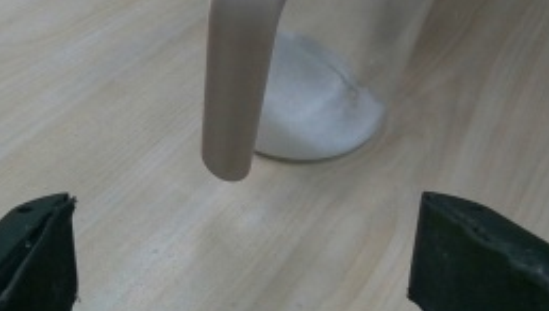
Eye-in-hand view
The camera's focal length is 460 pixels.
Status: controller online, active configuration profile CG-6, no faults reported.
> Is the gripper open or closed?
The gripper is open, with its two dark fingers spread apart.
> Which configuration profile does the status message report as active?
Profile CG-6.
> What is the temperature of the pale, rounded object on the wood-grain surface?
The photo cannot show that.
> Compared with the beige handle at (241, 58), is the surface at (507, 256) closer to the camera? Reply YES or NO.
YES
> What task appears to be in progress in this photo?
The exact task is unclear, although the robot may be approaching the beige rod-like part or the pale object behind it.
